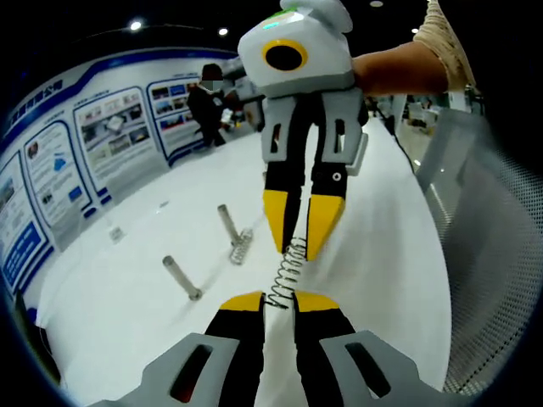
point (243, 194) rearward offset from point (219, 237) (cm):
12
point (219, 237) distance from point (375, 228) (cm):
21
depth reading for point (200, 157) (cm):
105
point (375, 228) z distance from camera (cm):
20
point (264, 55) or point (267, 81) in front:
point (264, 55)
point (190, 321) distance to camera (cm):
14
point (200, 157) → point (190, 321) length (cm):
108
